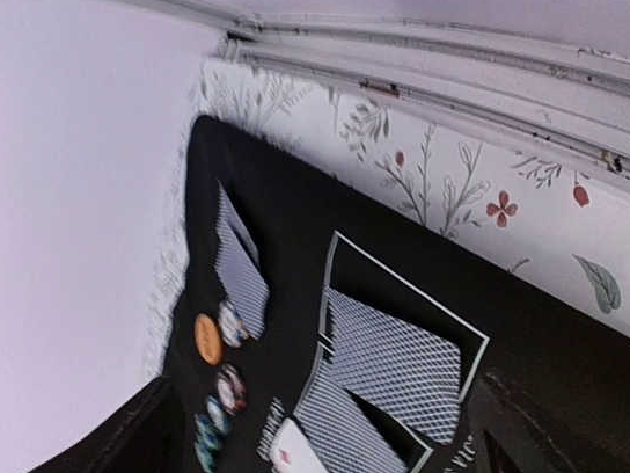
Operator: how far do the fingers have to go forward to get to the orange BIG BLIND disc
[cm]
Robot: 20.0
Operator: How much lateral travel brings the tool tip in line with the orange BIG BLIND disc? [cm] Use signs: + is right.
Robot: -10.9
